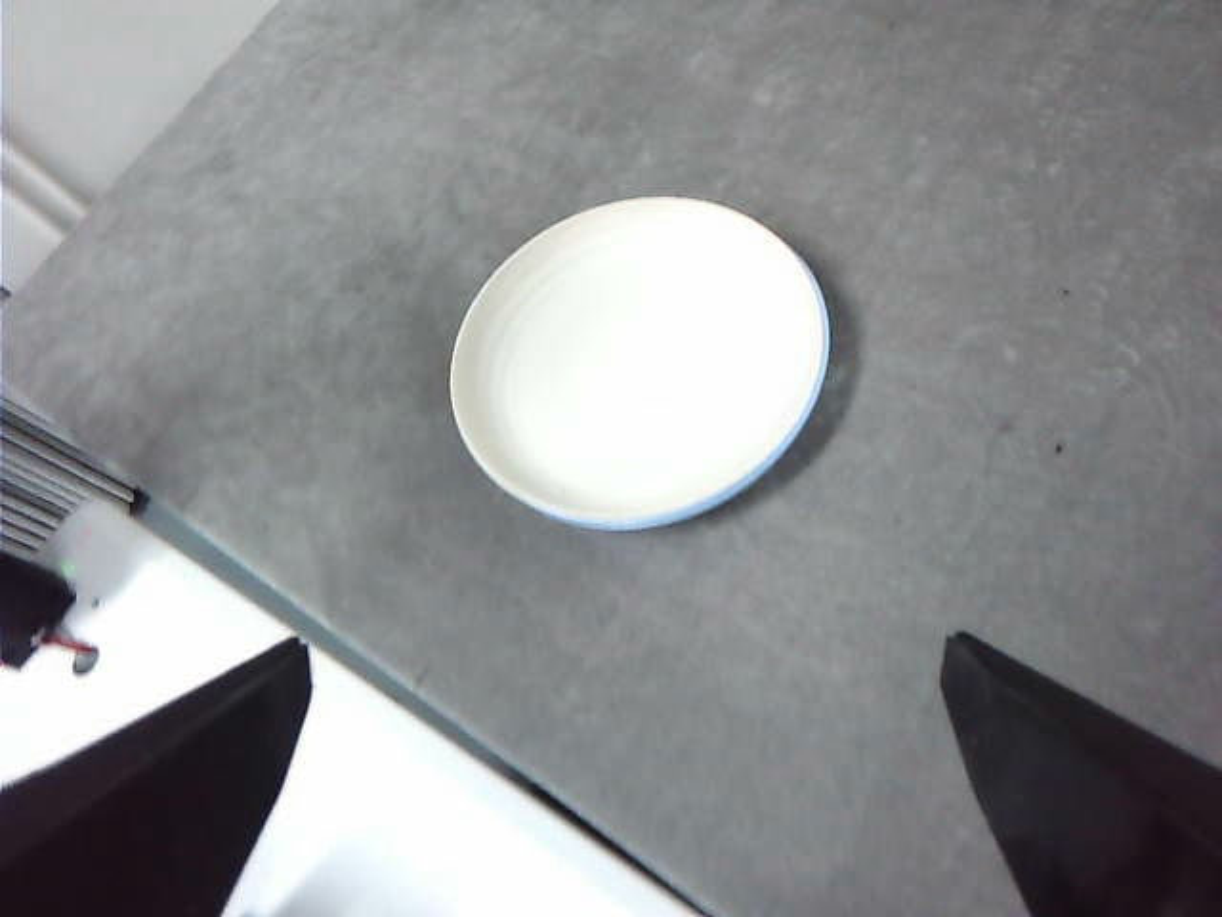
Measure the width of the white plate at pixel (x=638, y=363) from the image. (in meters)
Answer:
around 0.197 meters
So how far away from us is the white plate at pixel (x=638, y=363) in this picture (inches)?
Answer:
around 18.8 inches
